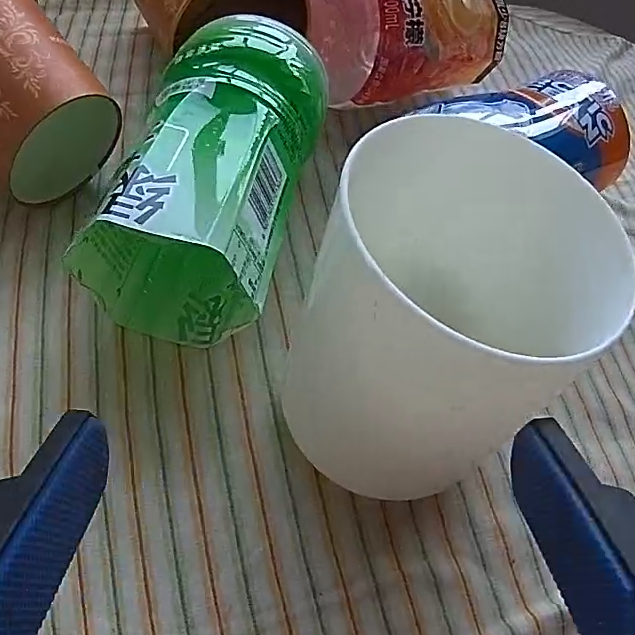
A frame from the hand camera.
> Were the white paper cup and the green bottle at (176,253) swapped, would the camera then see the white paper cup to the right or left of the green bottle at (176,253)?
Left.
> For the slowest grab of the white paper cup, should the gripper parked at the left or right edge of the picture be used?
Left.
